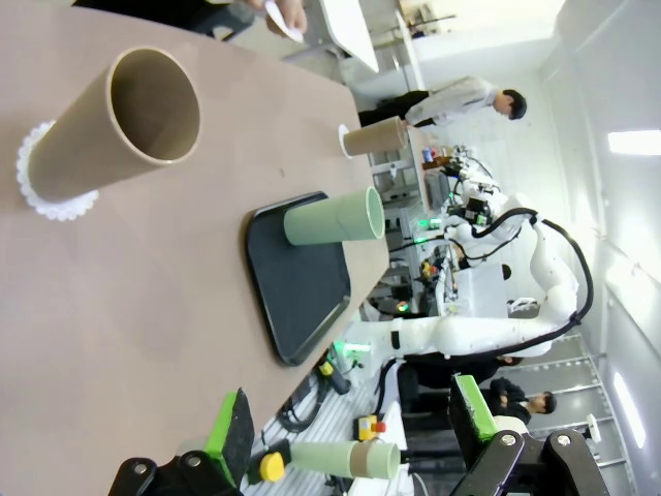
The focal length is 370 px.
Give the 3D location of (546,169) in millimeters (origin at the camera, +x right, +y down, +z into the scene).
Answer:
(2879, -1117, 4337)

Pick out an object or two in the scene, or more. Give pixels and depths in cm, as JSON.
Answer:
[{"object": "tray", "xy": [301, 280], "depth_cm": 67.7}]

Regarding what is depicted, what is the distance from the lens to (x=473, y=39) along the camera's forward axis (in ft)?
10.586

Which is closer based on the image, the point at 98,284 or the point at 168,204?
the point at 98,284

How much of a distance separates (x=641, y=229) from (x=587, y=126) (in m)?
1.350

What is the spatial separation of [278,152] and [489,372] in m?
3.072

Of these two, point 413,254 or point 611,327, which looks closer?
point 413,254

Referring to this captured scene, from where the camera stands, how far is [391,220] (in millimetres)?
2703

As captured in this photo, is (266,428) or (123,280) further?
(266,428)

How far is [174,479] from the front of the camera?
0.079m

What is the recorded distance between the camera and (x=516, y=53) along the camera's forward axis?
3403mm

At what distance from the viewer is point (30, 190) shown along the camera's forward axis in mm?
252

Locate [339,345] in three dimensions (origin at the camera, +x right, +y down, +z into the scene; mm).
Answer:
(28, 276, 1115)

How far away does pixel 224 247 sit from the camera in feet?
1.649

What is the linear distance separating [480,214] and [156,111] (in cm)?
108.6

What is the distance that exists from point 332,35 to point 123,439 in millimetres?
1256

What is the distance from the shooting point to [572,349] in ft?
13.350

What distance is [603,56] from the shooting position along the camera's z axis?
8.263ft
